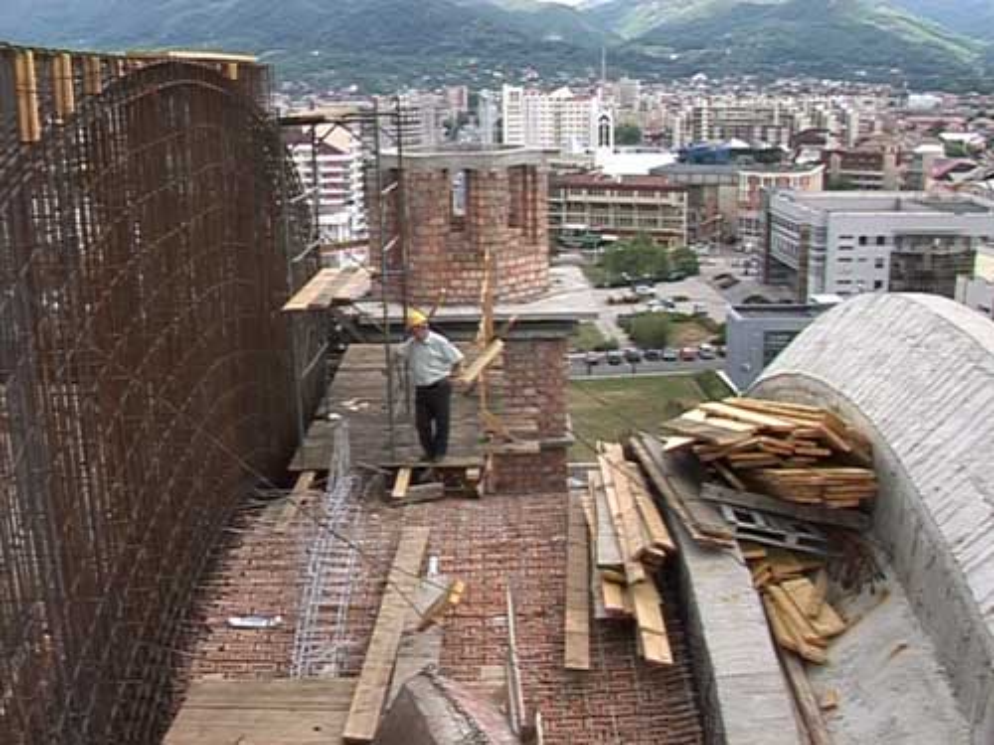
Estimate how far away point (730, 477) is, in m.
8.582
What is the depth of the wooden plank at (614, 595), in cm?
776.2
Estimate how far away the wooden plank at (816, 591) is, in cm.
807.0
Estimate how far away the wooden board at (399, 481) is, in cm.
1026.6
